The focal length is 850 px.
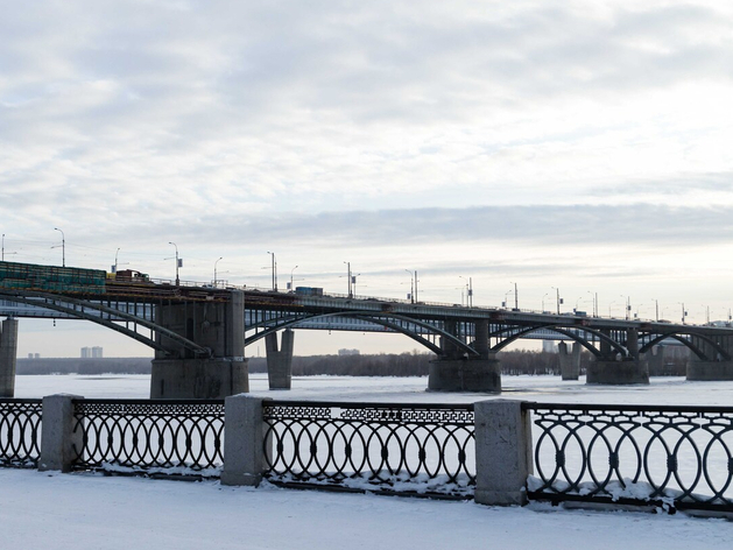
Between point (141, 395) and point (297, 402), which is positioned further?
point (141, 395)

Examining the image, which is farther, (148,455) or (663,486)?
(148,455)

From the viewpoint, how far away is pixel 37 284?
47.6 metres

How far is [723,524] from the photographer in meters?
8.73

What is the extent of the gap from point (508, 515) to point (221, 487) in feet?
13.3

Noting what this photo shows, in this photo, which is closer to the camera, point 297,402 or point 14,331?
point 297,402

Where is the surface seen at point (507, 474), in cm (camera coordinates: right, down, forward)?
(165, 234, 991)

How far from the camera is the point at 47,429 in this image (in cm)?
1295

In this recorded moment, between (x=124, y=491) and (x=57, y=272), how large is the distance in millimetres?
40026

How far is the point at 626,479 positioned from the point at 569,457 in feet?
26.0

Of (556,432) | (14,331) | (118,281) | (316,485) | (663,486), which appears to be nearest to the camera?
(663,486)

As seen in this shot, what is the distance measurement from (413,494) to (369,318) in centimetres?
6120

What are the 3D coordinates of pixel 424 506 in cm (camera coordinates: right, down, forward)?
(69, 272, 996)

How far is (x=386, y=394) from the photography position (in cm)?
6819

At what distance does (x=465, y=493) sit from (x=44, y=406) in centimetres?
680

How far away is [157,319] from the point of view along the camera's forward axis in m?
59.0

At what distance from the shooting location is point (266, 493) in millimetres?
10891

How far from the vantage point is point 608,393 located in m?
72.9

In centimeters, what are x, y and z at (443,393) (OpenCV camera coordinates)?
(706, 1086, 7775)

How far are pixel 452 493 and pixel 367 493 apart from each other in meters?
1.11

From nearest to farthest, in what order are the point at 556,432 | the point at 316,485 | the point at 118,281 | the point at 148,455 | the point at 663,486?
the point at 663,486, the point at 316,485, the point at 148,455, the point at 556,432, the point at 118,281

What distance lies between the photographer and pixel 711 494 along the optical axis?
40.8ft

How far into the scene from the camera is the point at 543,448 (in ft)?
66.5
